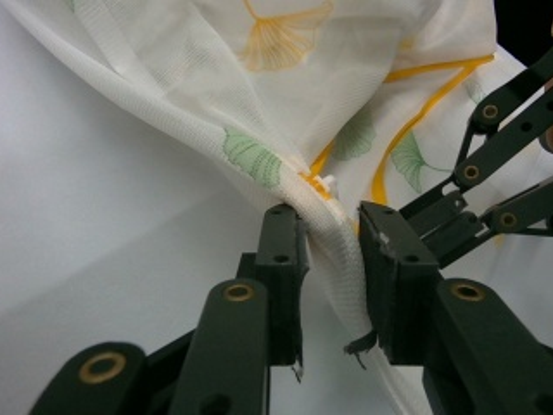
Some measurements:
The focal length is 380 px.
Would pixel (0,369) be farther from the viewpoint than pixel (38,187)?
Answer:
no
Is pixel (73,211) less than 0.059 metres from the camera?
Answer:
no
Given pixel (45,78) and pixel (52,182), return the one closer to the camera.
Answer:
The nearer to the camera, of pixel (45,78) and pixel (52,182), is pixel (52,182).
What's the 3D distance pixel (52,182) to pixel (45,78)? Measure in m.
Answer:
A string stretched from pixel (52,182) to pixel (45,78) would measure 0.054 metres.
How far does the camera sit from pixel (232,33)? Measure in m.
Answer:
Looking through the camera, pixel (232,33) is about 0.184 metres away.
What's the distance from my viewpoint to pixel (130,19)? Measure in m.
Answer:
In this image, the depth of pixel (130,19) is roughly 0.159 metres.
